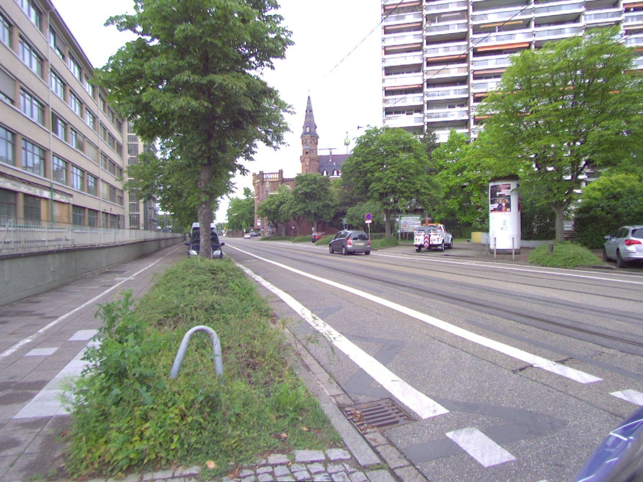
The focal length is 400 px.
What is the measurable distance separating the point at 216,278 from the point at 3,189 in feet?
90.3

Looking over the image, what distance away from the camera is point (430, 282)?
1091cm

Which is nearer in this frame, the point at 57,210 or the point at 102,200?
the point at 57,210

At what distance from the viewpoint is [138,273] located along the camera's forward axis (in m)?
14.2

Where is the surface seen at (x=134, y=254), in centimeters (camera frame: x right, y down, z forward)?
(-1078, 76, 2241)

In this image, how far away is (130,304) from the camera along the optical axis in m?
7.84

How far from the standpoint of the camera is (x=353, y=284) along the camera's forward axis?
35.2ft

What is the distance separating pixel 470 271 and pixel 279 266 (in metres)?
7.91

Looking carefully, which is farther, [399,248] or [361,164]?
[361,164]

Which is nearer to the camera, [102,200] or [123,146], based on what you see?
[102,200]

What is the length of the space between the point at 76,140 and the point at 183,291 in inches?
1795

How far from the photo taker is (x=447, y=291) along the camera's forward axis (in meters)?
9.31

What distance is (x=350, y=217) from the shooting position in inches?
2224

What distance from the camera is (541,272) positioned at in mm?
13013

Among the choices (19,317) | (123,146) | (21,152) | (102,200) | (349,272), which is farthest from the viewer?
(123,146)

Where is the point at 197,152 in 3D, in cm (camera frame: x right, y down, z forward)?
(-412, -281, 1298)

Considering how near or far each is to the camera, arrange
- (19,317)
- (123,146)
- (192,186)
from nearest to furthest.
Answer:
(19,317) < (192,186) < (123,146)

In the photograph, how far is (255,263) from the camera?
19765mm

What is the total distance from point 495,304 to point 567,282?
415cm

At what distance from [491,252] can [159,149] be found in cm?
2025

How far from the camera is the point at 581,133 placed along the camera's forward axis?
21483 millimetres

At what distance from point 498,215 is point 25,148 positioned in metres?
33.8

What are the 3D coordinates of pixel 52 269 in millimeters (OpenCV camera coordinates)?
(-6989, 721, 10049)
